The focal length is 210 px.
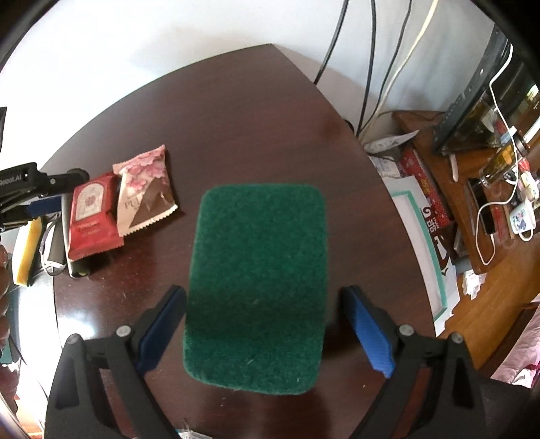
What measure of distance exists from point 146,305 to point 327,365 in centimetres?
13.3

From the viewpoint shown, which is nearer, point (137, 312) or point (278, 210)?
point (278, 210)

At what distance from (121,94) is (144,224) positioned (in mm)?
285

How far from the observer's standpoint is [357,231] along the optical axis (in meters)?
0.130

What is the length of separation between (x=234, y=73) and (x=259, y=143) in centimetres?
13.8

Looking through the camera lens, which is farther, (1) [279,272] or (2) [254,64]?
(2) [254,64]

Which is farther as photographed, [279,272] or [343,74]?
[343,74]

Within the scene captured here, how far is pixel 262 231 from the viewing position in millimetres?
106

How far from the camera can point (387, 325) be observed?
0.071 meters

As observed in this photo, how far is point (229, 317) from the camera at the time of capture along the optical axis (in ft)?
0.308

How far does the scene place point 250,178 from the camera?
0.495 ft

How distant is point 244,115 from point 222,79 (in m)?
0.089

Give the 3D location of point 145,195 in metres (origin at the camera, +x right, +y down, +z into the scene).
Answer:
(-0.092, -0.027, 0.142)

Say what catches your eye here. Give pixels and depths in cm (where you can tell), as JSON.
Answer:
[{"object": "red snack packet", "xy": [91, 213], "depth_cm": 12.8}, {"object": "mug", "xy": [521, 216]}]

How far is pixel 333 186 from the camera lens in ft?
0.465

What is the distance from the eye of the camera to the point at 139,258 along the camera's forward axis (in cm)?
14.2

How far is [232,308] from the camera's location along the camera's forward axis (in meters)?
0.095

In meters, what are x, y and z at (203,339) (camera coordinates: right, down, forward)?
(-0.030, 0.055, 0.091)
